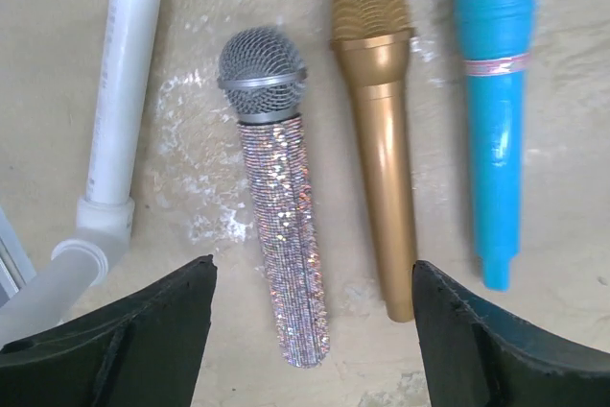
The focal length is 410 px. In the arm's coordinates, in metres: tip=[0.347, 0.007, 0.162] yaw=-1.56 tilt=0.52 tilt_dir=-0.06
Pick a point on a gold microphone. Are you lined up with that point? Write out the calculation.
Gold microphone: pixel (384, 155)
Where the gripper would land: (313, 166)
Offset right in the picture ≈ 0.043 m
Offset up in the picture ≈ 0.016 m
Picture right, in the arm's axes = (cos(yaw), sin(yaw)) = (cos(-1.56), sin(-1.56)) = (0.011, -1.000)
Picture up, in the arm's axes = (-sin(yaw), cos(yaw)) = (1.000, 0.011)
Move = offset right × picture right + offset up × picture up = 0.043 × (0.011, -1.000) + 0.016 × (1.000, 0.011) = (0.016, -0.043) m
New position = tip + move = (0.347, 0.007) + (0.016, -0.043) = (0.363, -0.036) m
Length of the move = √(0.016² + (-0.043)²) = 0.046 m
Lined up (within 0.02 m)? 0.046 ≥ 0.02, so no
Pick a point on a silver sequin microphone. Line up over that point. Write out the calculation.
Silver sequin microphone: pixel (279, 224)
Where the gripper would land: (313, 166)
Offset right in the picture ≈ -0.021 m
Offset up in the picture ≈ -0.027 m
Picture right, in the arm's axes = (cos(yaw), sin(yaw)) = (cos(-1.56), sin(-1.56)) = (0.011, -1.000)
Picture up, in the arm's axes = (-sin(yaw), cos(yaw)) = (1.000, 0.011)
Move = offset right × picture right + offset up × picture up = -0.021 × (0.011, -1.000) + (-0.027) × (1.000, 0.011) = (-0.027, 0.021) m
New position = tip + move = (0.347, 0.007) + (-0.027, 0.021) = (0.320, 0.028) m
Length of the move = √((-0.027)² + 0.021²) = 0.034 m
Lined up to begin with (within 0.02 m)? 0.034 ≥ 0.02, so no
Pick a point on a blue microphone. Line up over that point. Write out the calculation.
Blue microphone: pixel (496, 127)
Where the gripper would land: (313, 166)
Offset right in the picture ≈ 0.111 m
Offset up in the picture ≈ 0.033 m
Picture right, in the arm's axes = (cos(yaw), sin(yaw)) = (cos(-1.56), sin(-1.56)) = (0.011, -1.000)
Picture up, in the arm's axes = (-sin(yaw), cos(yaw)) = (1.000, 0.011)
Move = offset right × picture right + offset up × picture up = 0.111 × (0.011, -1.000) + 0.033 × (1.000, 0.011) = (0.034, -0.111) m
New position = tip + move = (0.347, 0.007) + (0.034, -0.111) = (0.381, -0.104) m
Length of the move = √(0.034² + (-0.111)²) = 0.116 m
Lined up to begin with (within 0.02 m)? 0.116 ≥ 0.02, so no
